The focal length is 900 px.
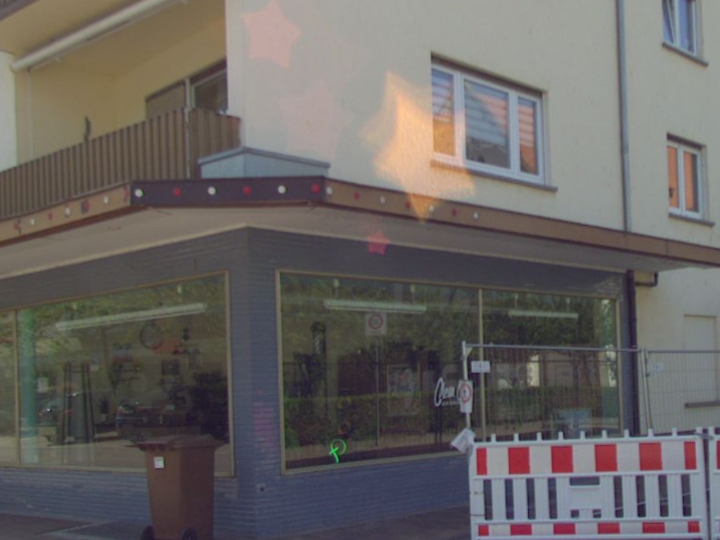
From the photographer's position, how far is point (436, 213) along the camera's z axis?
359 inches

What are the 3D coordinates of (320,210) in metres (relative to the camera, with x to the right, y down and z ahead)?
(-0.36, -0.53, 8.70)

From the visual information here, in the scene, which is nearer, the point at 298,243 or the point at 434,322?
the point at 298,243

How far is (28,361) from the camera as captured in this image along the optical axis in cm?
1259

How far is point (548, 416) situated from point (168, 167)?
748cm

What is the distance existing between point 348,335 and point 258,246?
6915 millimetres

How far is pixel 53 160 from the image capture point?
1094 cm

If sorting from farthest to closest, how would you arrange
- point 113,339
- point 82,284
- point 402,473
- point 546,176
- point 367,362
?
point 113,339 → point 367,362 → point 546,176 → point 82,284 → point 402,473

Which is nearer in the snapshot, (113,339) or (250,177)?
(250,177)

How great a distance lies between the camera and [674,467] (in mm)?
7788

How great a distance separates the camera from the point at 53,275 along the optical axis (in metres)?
11.9

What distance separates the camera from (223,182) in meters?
8.14

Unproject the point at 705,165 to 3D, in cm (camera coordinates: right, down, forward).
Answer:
(623, -185, 1609)

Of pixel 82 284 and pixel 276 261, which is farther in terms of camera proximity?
pixel 82 284

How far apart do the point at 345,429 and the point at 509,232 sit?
638cm

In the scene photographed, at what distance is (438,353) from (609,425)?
4716mm

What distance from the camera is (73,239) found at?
1022 cm

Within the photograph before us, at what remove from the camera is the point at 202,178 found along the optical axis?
821 centimetres

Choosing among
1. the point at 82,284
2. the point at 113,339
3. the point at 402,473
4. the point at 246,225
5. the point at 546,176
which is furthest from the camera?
the point at 113,339

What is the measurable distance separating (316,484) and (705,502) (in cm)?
531

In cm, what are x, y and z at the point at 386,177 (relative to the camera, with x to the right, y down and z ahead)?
(32, -105, 1079)

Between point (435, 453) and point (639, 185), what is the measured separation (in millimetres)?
5649

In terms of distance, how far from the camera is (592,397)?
45.4 ft
